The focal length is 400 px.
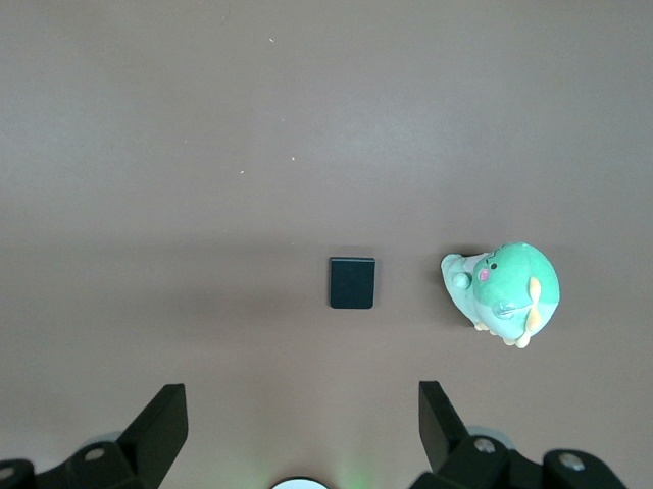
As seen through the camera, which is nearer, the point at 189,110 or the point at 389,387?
the point at 189,110

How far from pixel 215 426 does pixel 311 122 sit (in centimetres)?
54.3

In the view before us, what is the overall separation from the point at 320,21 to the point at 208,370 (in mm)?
589

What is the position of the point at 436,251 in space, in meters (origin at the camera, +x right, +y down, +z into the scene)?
(0.175, 0.008, 0.643)

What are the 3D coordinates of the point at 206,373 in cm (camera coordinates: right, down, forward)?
(-20.9, 21.9, 67.4)

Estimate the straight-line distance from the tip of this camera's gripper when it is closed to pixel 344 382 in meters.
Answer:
0.545

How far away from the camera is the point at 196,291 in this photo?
25.64 inches

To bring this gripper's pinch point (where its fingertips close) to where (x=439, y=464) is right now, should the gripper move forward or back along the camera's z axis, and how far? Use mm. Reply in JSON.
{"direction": "back", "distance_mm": 38}

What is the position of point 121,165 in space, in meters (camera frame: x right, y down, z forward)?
(-0.326, -0.127, 0.619)

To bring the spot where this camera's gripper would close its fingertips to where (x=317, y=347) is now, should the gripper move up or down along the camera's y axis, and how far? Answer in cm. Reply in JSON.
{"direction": "down", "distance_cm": 11.3}

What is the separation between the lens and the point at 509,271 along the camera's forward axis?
0.479m

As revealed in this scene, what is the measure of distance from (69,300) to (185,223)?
23.8cm

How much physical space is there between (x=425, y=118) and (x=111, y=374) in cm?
67.4

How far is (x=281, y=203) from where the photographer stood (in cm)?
63.0

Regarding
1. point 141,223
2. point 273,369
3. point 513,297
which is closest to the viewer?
point 513,297

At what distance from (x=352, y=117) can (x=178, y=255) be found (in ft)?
1.165

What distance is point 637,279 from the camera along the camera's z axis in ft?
2.140

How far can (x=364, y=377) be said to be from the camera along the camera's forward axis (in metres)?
0.677

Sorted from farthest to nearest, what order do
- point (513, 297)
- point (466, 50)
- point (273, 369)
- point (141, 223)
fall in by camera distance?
point (273, 369) > point (141, 223) > point (466, 50) > point (513, 297)

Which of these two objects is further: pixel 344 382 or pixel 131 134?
pixel 344 382

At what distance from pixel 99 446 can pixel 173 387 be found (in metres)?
0.052

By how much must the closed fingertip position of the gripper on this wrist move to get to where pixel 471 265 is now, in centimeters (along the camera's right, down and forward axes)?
(21.3, -3.2, 39.4)

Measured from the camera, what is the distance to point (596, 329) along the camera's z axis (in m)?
0.666

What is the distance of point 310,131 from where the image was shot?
0.612m

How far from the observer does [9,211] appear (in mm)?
628

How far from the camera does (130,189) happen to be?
625 millimetres

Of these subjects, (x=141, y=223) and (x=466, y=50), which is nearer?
(x=466, y=50)
